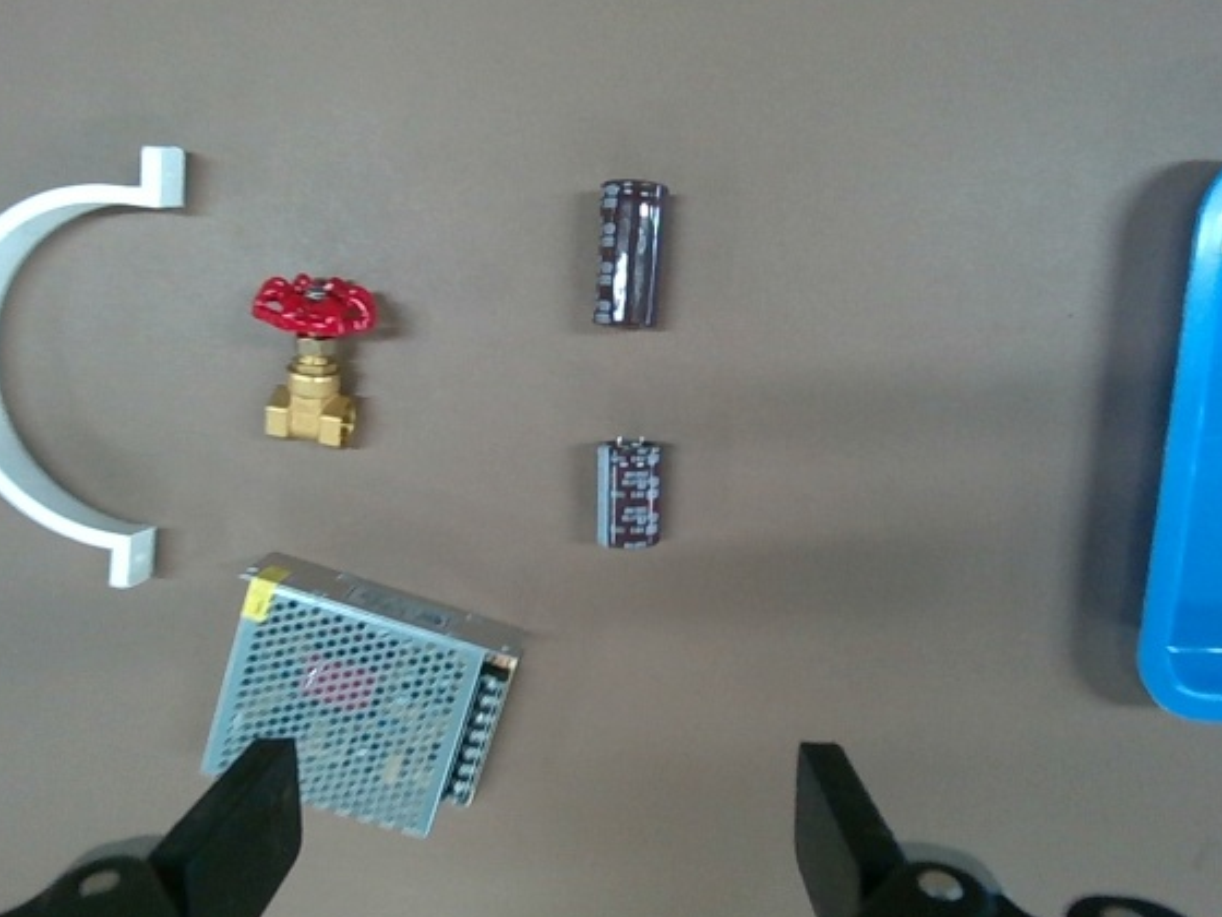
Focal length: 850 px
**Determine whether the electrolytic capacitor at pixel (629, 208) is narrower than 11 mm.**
No.

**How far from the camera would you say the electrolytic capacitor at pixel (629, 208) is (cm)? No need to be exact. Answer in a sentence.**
Along the camera's viewing axis, the electrolytic capacitor at pixel (629, 208) is 36 cm out.

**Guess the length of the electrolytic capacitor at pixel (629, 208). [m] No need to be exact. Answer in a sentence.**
The span of the electrolytic capacitor at pixel (629, 208) along its longest direction is 0.06 m.

